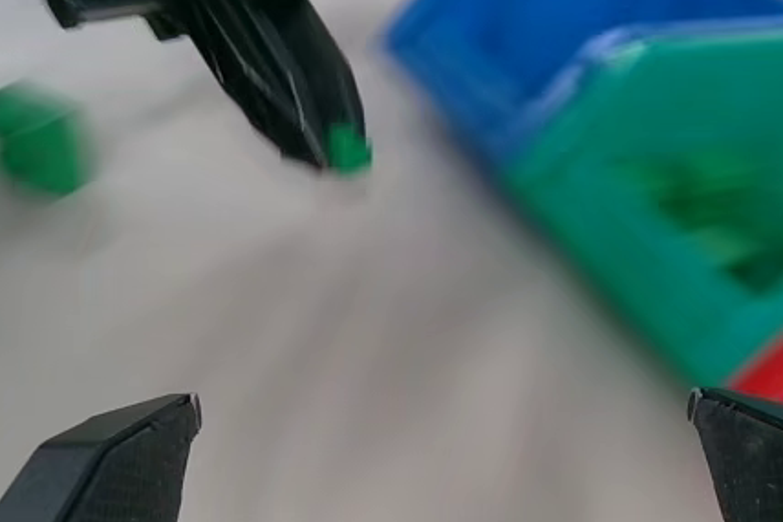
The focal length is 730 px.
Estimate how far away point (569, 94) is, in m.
0.263
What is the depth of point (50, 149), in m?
0.266
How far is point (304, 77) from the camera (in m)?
0.230
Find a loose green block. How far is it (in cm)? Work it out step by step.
Pixel: (35, 140)
Opposite edges: (17, 84), (54, 197)
Apparent size = √((54 − 17)² + (197 − 84)²) = 119 px
Actual size ≈ 4.2 cm
Distance = focal length × actual size / apparent size = 730 × 4.2 / 119 = 25.8 cm
